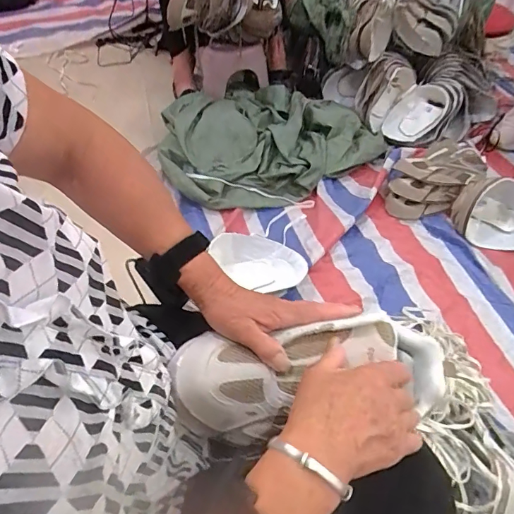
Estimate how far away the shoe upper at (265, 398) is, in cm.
43.2
